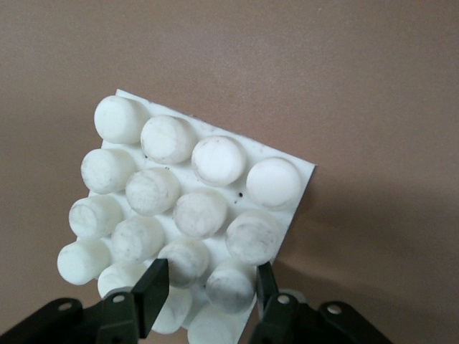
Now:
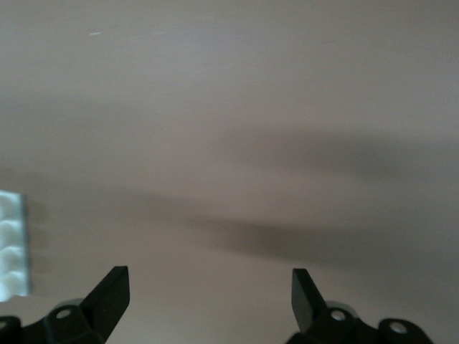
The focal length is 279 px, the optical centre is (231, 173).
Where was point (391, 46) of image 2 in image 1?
out of view
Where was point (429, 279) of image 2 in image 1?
out of view
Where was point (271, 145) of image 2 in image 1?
out of view
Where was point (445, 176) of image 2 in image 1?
out of view
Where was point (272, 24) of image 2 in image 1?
out of view
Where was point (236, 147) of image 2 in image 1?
out of view
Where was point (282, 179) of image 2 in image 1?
out of view
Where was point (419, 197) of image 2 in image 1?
out of view
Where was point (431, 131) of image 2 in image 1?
out of view
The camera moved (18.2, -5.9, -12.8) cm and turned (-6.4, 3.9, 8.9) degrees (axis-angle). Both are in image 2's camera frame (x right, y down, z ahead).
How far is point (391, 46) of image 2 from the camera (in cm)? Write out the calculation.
Same point in image 1: out of view, so can't triangulate
Depth by eye ≈ 20.6 cm
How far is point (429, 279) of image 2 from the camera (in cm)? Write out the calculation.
Same point in image 1: out of view, so can't triangulate
Depth by eye ≈ 24.5 cm
